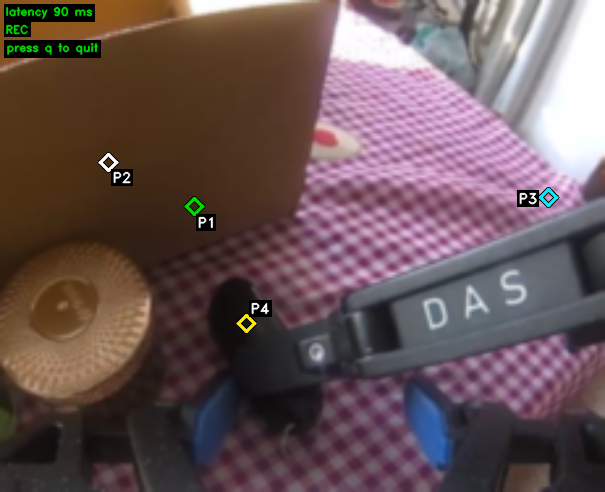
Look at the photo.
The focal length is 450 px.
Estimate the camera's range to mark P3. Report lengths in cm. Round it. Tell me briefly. 24 cm.
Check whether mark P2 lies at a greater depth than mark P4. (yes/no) no
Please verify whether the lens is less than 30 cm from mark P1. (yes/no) yes
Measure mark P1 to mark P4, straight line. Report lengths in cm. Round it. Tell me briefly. Roughly 5 cm.
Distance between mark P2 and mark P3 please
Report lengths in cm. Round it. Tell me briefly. Approximately 24 cm.
